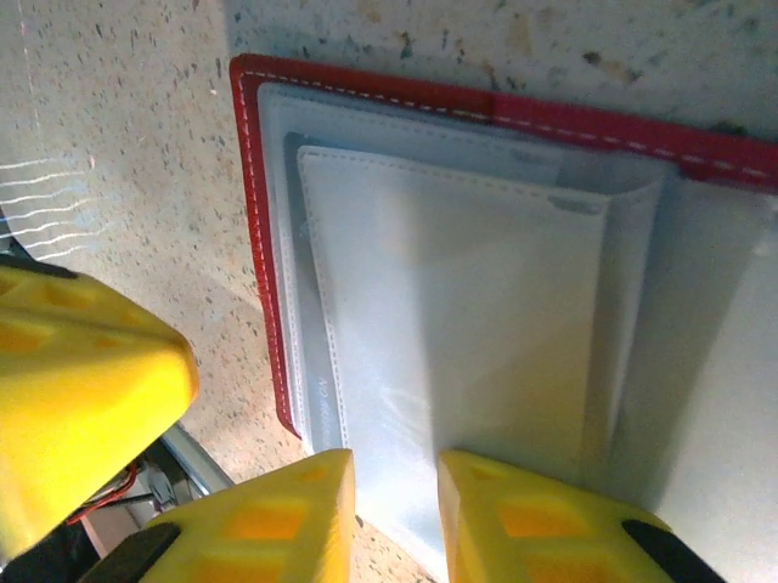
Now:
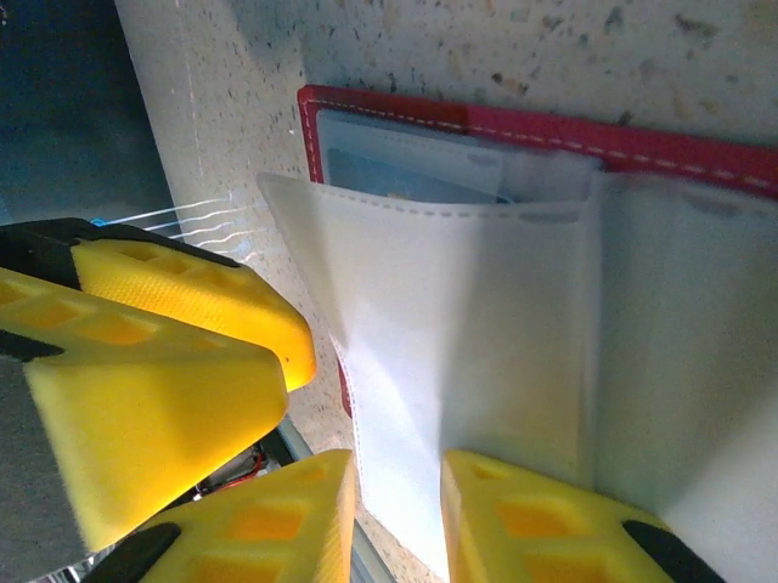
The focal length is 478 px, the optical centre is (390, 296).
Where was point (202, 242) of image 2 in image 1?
[33, 211]
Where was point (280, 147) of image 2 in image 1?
[189, 109]
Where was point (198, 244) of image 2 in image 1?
[27, 214]
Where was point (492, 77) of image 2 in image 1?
[584, 56]
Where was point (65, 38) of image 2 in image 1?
out of view
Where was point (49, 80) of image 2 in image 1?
out of view
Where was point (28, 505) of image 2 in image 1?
out of view
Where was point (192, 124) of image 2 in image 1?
[22, 64]
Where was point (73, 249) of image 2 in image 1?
out of view
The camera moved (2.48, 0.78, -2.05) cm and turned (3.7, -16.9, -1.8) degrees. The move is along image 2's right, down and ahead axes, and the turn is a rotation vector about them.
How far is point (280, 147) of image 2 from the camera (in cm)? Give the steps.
Same point in image 1: (189, 109)
Lens distortion: small
Without the rotation = (189, 109) rotated by (-3.7, 16.9, 1.8) degrees = (348, 152)
Parallax in x = 348 - 280 = 68 px
Pixels from centre = 348 - 390 = -42 px
Depth = (focal length * move right - pixels from centre * move ahead) / parallax = (478 * 2.48 - (-42) * (-2.05)) / 68 = (1185.44 - 86.1) / 68 = 1099.34 / 68 = 16.2 cm
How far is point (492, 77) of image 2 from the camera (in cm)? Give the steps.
Same point in image 1: (584, 56)
Lens distortion: small
Without the rotation = (584, 56) rotated by (-3.7, 16.9, 1.8) degrees = (775, 62)
Parallax in x = 775 - 492 = 283 px
Pixels from centre = 775 - 390 = 385 px
Depth = (focal length * move right - pixels from centre * move ahead) / parallax = (478 * 2.48 - 385 * (-2.05)) / 283 = (1185.44 - (-789.25)) / 283 = 1974.69 / 283 = 7.0 cm
